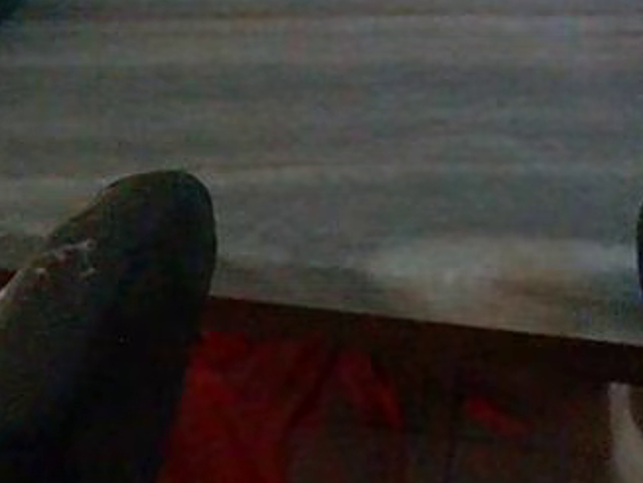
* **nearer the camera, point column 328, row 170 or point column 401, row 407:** point column 328, row 170
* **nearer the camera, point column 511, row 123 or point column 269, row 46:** point column 511, row 123
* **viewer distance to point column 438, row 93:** 17.6 centimeters
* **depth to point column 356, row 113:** 17.5 centimeters
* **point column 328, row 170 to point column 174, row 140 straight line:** 3.6 centimeters
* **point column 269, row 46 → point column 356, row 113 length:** 3.5 centimeters
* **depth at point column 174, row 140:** 17.5 centimeters
